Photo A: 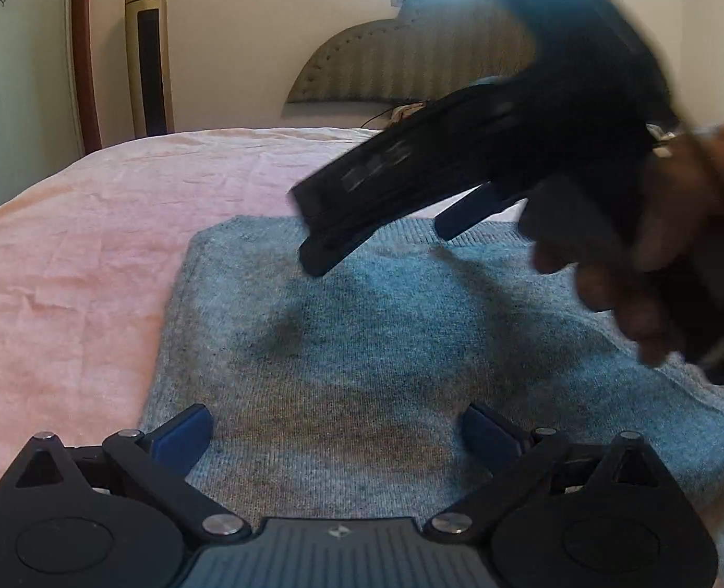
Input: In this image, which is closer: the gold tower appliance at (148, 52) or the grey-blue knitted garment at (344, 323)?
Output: grey-blue knitted garment
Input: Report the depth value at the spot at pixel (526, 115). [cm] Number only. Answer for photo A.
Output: 11.1
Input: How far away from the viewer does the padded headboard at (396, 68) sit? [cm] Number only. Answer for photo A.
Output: 124.1
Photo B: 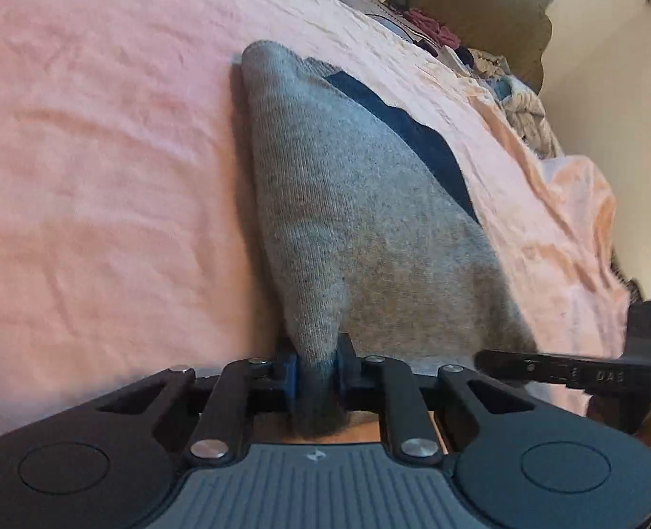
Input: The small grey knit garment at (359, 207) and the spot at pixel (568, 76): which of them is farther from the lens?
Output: spot at pixel (568, 76)
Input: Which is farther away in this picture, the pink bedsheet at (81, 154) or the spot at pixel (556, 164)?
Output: spot at pixel (556, 164)
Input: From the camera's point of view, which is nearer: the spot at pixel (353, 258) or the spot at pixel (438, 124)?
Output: spot at pixel (353, 258)
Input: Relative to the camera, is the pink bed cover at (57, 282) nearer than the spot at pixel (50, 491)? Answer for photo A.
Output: No.
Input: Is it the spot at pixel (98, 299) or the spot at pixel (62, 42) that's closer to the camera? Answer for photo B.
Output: spot at pixel (98, 299)
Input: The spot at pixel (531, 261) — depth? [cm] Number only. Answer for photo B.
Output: 40.3
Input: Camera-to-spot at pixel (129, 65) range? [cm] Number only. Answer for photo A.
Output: 86.1
